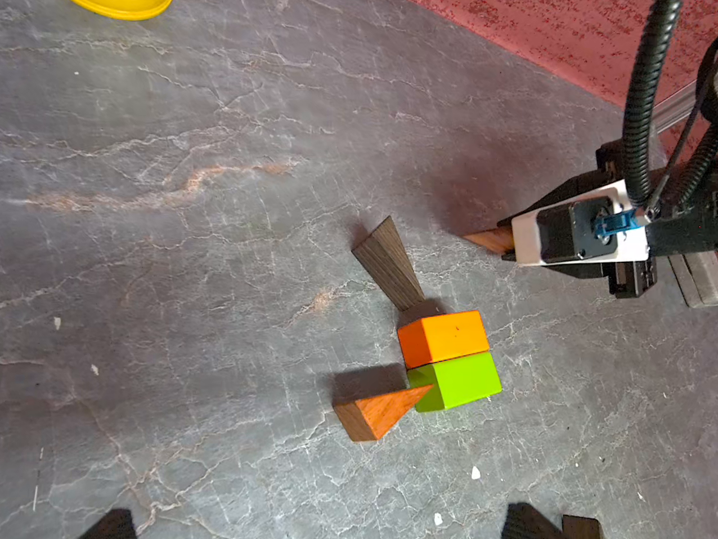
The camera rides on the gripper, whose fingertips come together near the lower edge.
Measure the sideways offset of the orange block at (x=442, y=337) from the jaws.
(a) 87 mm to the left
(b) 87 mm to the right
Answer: b
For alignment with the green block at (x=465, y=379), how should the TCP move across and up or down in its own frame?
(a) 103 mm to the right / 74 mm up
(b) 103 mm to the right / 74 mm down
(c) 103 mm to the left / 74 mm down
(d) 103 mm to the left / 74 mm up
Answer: b
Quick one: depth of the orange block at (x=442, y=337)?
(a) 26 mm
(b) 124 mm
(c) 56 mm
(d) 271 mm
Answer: d
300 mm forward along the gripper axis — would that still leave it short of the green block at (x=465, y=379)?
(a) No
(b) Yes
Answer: a
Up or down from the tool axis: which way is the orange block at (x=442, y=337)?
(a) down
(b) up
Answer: a
